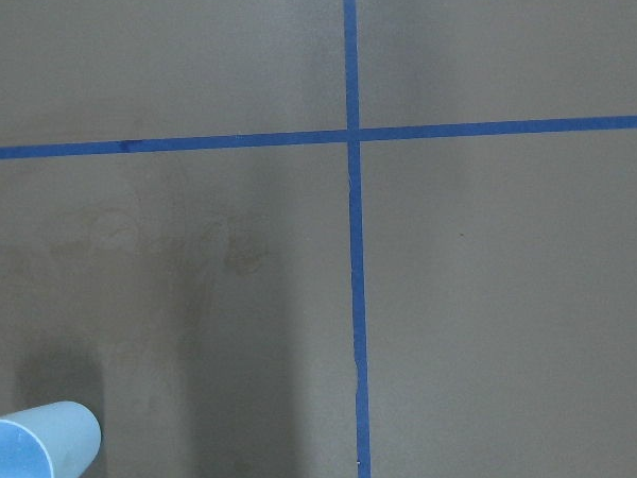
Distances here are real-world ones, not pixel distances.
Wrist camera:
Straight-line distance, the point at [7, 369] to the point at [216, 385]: 0.18 meters.
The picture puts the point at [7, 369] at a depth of 0.41 meters.
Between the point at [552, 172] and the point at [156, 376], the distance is 0.36 meters.
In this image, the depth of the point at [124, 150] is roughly 0.41 meters.
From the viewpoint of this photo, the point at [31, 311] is 0.41 meters away.
